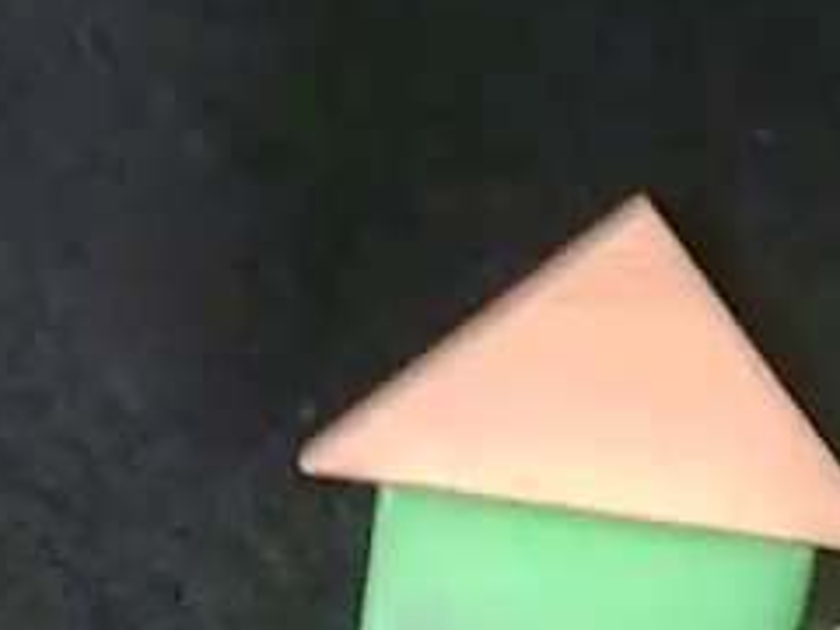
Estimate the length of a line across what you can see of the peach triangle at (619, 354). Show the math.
Real span ≈ 2.5 cm
Opposite edges: (597, 512), (641, 200)
Apparent span = √((641 − 597)² + (512 − 200)²) = 315 px
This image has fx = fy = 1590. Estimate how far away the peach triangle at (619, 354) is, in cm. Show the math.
Depth = focal length × real span / apparent span = 1590 × 2.5 / 315 = 12.6 cm
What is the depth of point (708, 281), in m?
0.123
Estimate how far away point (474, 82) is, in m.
0.122
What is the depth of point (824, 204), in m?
0.122
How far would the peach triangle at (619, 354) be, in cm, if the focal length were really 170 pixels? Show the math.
Depth = focal length × real span / apparent span = 170 × 2.5 / 315 = 1.3 cm
